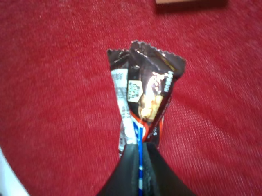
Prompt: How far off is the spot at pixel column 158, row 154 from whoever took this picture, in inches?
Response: 4.1 in.

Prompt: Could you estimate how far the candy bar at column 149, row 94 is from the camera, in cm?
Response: 11.5 cm.

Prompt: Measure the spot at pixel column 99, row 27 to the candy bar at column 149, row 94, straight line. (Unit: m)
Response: 0.146 m.

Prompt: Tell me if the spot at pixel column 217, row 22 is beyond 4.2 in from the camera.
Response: Yes.

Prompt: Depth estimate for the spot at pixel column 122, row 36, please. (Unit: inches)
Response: 9.3 in.

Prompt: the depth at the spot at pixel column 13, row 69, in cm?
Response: 25.2 cm.

